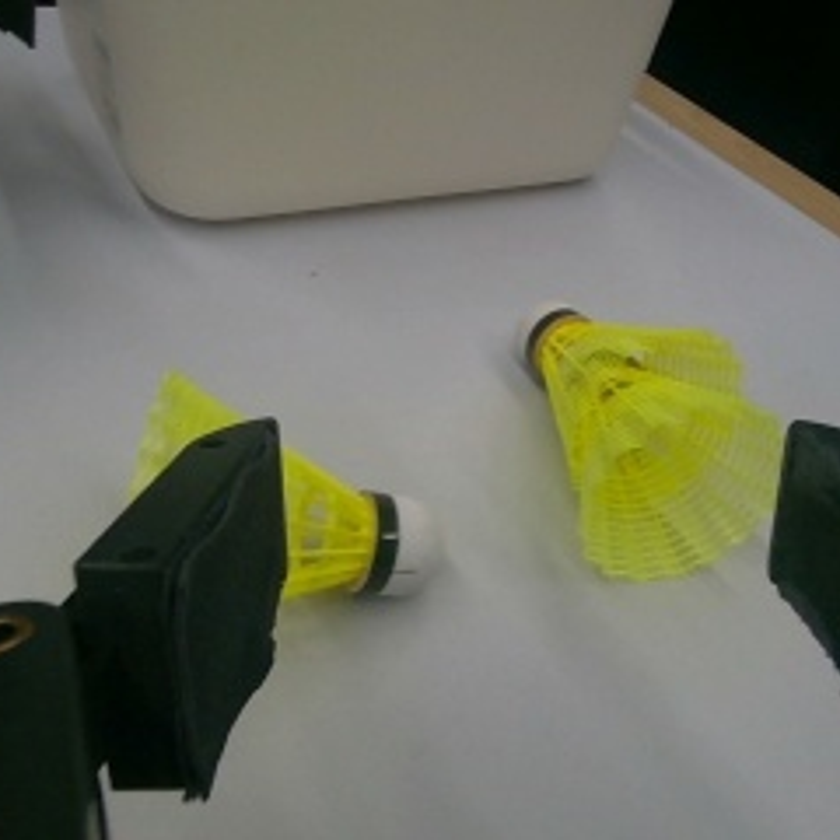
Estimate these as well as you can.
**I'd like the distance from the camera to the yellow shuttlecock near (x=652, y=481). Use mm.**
Its depth is about 246 millimetres.

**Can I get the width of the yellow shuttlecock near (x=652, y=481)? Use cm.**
5.3 centimetres wide.

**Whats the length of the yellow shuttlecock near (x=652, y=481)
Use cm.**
close to 7.8 centimetres

